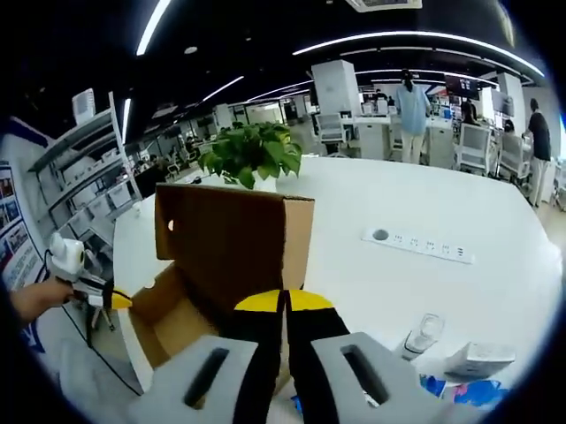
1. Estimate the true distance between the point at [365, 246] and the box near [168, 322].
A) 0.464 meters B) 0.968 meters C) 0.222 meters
A
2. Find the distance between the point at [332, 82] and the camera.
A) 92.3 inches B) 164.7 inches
B
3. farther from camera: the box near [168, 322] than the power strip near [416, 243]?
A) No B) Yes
A
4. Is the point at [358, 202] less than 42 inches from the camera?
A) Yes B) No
A
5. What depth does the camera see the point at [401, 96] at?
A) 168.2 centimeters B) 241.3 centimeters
A
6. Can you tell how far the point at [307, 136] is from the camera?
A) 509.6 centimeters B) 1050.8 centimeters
A
